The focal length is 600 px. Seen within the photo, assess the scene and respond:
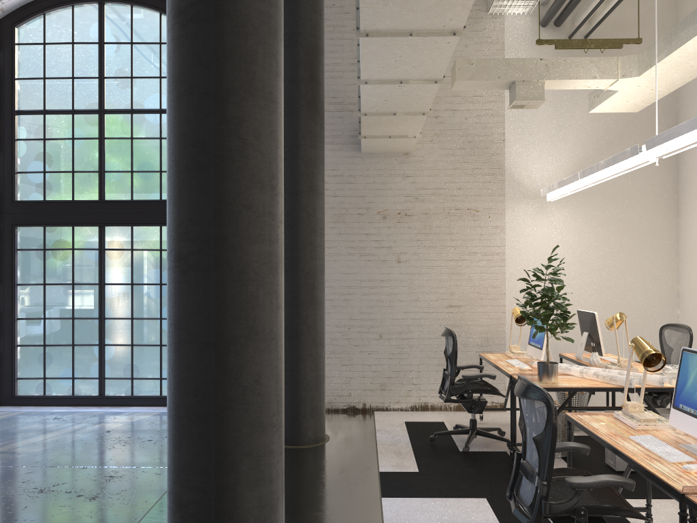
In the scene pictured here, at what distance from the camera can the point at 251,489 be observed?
2565mm

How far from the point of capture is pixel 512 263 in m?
6.99

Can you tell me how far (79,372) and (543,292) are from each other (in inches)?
222

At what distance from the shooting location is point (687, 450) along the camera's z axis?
2.97m

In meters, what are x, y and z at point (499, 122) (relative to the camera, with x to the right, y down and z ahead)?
(1.75, -1.71, 7.00)

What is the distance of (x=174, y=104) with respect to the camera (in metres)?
2.60

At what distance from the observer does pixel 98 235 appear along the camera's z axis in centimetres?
742

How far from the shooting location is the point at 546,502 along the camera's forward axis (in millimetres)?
2699

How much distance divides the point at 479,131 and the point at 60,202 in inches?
201

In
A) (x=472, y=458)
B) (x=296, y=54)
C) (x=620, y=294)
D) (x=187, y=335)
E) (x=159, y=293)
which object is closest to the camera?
(x=187, y=335)

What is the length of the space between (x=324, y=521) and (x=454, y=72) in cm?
345

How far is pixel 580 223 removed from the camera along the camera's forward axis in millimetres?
6973

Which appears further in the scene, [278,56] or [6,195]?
[6,195]

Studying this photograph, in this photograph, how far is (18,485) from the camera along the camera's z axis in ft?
15.0

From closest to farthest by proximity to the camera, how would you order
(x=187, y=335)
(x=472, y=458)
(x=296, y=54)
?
1. (x=187, y=335)
2. (x=472, y=458)
3. (x=296, y=54)

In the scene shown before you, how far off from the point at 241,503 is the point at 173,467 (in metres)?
0.34

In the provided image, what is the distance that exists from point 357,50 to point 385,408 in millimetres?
4156

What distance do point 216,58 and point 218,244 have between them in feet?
2.56

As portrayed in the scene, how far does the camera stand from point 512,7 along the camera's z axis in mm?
6851

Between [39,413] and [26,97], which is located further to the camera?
[26,97]

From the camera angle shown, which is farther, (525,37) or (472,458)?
(525,37)

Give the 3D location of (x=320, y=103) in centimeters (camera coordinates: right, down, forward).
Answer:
(-27, -159, 575)

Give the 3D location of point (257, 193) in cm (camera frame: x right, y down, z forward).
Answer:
(-39, -33, 259)
